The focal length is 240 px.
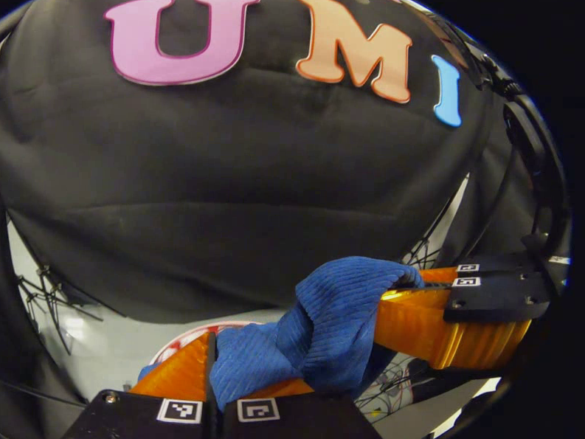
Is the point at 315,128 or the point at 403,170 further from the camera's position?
the point at 403,170

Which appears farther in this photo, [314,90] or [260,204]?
[260,204]

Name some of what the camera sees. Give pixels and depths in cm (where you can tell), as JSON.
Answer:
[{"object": "blue ribbed garment", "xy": [316, 328]}, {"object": "black booth cloth", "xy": [228, 188], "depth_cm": 48.7}]

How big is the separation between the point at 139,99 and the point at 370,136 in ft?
1.657

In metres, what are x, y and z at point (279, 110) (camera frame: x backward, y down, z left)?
(-0.425, -0.244, 0.011)

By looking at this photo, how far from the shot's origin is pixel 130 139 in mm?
351

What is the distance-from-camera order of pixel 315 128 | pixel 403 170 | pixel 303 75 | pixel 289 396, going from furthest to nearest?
pixel 403 170 → pixel 315 128 → pixel 303 75 → pixel 289 396

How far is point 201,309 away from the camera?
781mm

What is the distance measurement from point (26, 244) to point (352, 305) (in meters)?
0.828

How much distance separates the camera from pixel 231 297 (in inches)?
29.86

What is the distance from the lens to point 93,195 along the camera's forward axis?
14.67 inches

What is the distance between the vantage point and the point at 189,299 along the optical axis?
70.8cm

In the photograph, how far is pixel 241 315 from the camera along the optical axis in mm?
933

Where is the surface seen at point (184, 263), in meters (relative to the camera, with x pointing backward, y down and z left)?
(-0.578, 0.137, 0.287)

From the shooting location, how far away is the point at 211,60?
0.323m

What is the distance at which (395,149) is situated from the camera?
0.556 m

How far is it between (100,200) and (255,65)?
0.457 metres

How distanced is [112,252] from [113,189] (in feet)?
0.719
